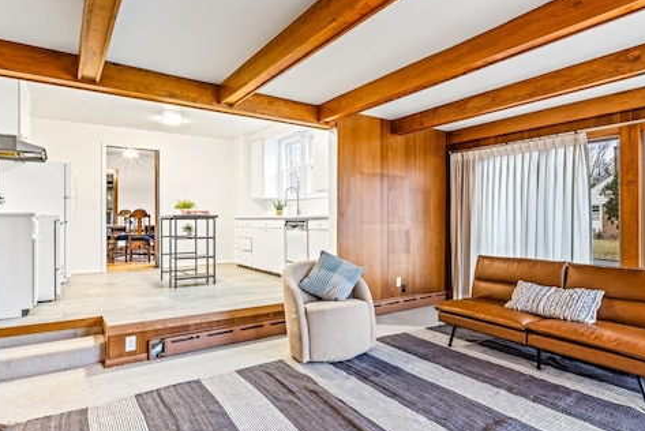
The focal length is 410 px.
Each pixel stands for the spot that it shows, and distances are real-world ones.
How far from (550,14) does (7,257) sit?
14.7 feet

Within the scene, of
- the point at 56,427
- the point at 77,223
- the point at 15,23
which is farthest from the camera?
the point at 77,223

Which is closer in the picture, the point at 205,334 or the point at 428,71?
the point at 428,71

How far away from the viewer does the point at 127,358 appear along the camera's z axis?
11.6 ft

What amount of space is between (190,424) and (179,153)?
607 cm

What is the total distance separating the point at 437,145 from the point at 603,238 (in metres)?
2.40

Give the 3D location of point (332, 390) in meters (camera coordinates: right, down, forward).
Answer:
(0.07, 1.21, 2.85)

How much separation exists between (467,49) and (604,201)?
2.62m

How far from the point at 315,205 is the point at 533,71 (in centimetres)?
374

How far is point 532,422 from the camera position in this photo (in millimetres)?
2315

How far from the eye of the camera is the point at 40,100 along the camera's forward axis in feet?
18.2

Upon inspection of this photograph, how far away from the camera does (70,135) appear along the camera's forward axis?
22.2 ft

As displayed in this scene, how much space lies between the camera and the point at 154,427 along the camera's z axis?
2417 mm

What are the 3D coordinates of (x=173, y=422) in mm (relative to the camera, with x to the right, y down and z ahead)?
(-853, 1200, 2477)

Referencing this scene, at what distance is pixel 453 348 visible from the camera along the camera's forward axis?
368cm

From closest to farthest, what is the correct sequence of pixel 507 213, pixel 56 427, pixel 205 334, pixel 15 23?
pixel 56 427 < pixel 15 23 < pixel 205 334 < pixel 507 213

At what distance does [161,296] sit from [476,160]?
4236 millimetres

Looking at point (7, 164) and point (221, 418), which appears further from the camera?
point (7, 164)

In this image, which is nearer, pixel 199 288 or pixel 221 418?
pixel 221 418

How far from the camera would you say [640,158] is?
3809 millimetres

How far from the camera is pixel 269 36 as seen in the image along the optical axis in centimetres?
293

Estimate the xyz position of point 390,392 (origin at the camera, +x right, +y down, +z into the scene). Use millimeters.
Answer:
(474, 1208, 2799)

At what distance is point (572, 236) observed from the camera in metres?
4.31
